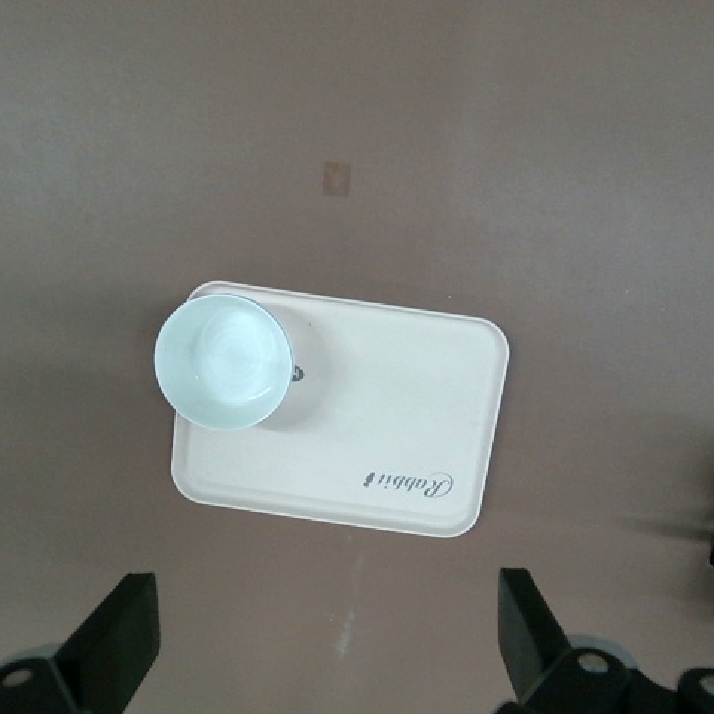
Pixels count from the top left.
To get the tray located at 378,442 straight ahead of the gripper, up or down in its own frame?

down

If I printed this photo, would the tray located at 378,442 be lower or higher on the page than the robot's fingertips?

higher

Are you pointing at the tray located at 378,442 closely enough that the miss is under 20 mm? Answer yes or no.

no

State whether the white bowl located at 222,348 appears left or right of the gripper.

left

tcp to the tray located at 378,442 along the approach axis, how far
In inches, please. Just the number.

15.8

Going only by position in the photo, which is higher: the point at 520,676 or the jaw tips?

the jaw tips

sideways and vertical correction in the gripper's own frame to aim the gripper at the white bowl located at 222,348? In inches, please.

4.9 left, then 1.7 up

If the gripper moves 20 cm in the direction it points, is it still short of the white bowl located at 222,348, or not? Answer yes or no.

yes

